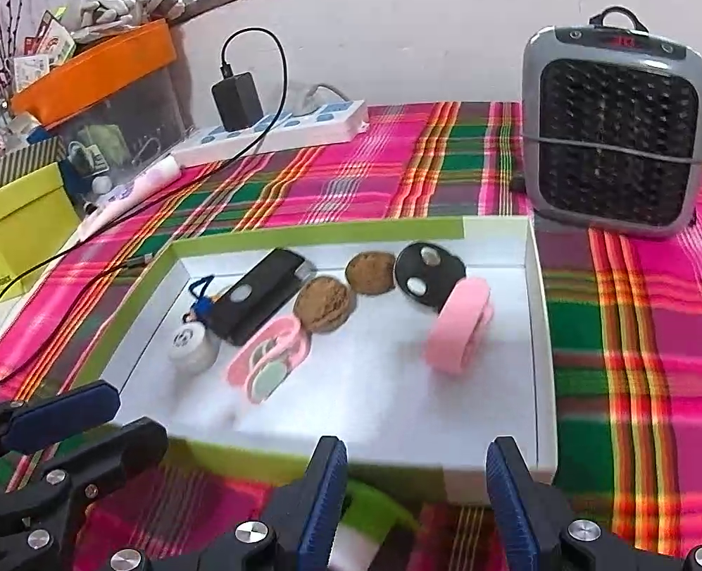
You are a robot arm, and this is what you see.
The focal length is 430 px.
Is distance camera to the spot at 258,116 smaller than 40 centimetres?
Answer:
no
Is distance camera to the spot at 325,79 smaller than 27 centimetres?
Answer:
no
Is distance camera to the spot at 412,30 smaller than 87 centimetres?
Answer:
yes
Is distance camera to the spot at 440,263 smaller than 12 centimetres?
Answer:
no
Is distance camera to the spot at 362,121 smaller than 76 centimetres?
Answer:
yes
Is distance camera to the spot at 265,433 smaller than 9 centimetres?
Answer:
no
